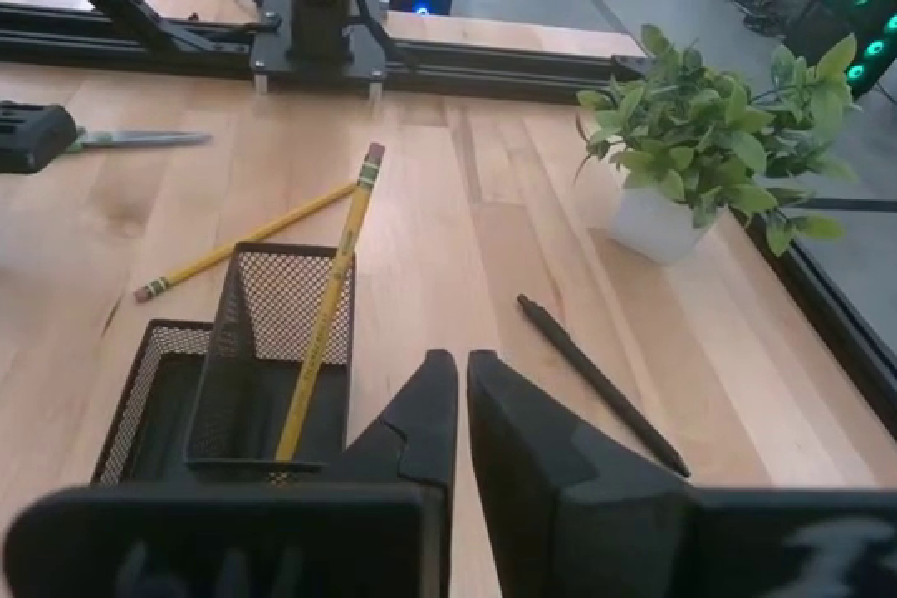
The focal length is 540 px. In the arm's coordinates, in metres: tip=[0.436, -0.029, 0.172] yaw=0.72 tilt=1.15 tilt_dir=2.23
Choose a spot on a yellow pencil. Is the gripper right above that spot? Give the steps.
Yellow pencil: at (372, 160)
Spot straight below the gripper: below the picture
Gap right in the picture ≈ -0.021 m
Gap up in the picture ≈ 0.142 m
Picture right, in the arm's axes = (cos(yaw), sin(yaw)) = (cos(0.72), sin(0.72)) = (0.752, 0.659)
Picture up, in the arm's axes = (-sin(yaw), cos(yaw)) = (-0.659, 0.752)
Move = gap right × picture right + gap up × picture up = -0.021 × (0.752, 0.659) + 0.142 × (-0.659, 0.752) = (-0.109, 0.093) m
Goal = tip + move = (0.436, -0.029) + (-0.109, 0.093) = (0.327, 0.064) m
Distance to move = √((-0.109)² + 0.093²) = 0.143 m
Lined up (within 0.02 m)? 0.143 ≥ 0.02, so no
